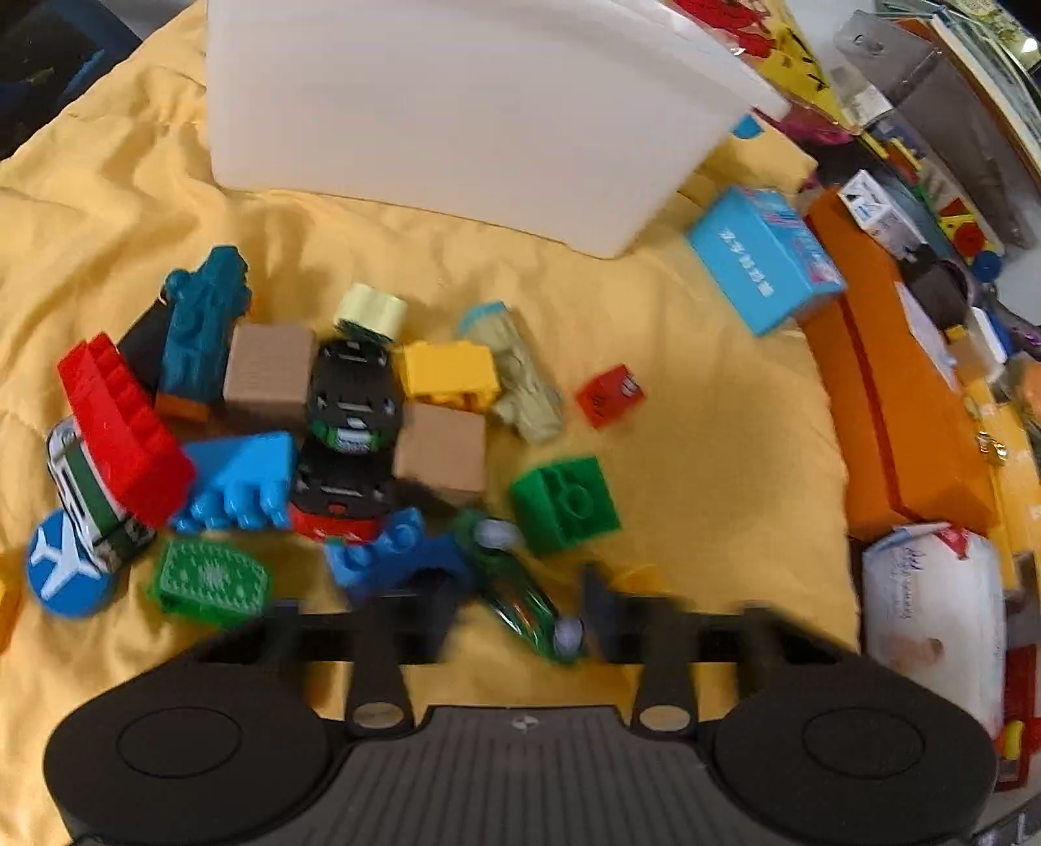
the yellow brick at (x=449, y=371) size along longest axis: 4 cm
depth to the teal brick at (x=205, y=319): 13 cm
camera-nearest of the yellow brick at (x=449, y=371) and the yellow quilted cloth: The yellow brick
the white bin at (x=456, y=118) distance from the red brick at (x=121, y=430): 18 cm
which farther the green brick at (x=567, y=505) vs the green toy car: The green brick
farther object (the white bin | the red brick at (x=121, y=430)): The white bin
